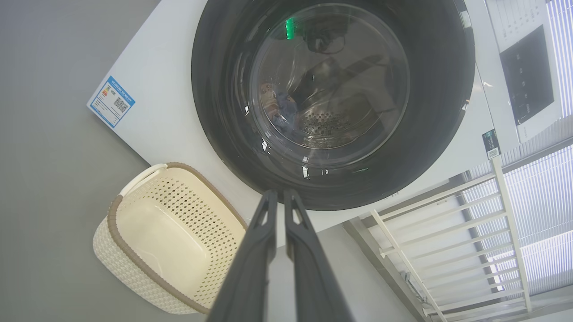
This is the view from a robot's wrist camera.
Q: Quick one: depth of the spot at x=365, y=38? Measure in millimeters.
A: 362 mm.
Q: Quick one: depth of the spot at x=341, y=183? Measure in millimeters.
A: 482 mm.
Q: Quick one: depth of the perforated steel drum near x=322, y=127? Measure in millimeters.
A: 460 mm.
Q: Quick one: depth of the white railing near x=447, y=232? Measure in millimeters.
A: 1687 mm.
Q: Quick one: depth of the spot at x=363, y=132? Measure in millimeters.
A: 448 mm.
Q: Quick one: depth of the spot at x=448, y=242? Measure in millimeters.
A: 1767 mm.
